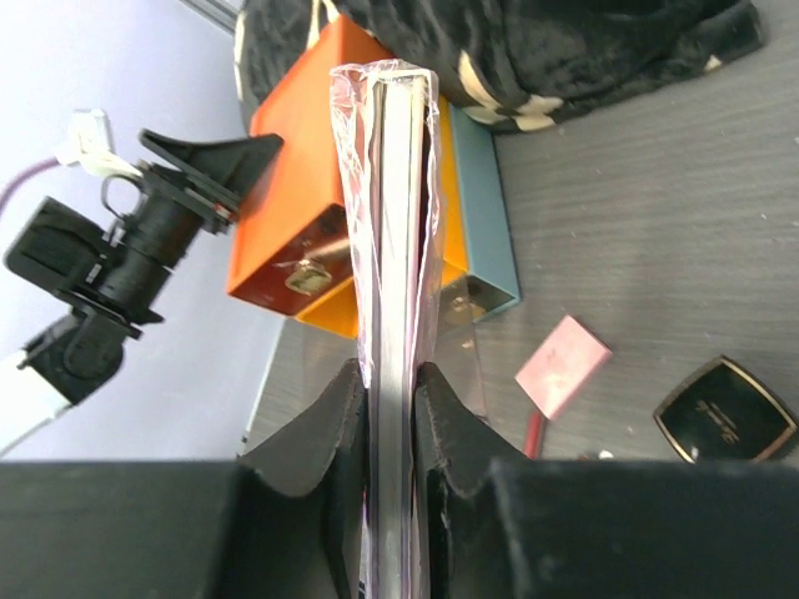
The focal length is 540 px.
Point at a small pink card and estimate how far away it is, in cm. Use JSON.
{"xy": [571, 355], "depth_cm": 43.9}
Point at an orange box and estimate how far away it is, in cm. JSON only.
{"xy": [291, 262], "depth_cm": 44.6}
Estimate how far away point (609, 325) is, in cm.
43.2
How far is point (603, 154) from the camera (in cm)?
49.2
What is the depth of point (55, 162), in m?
0.509
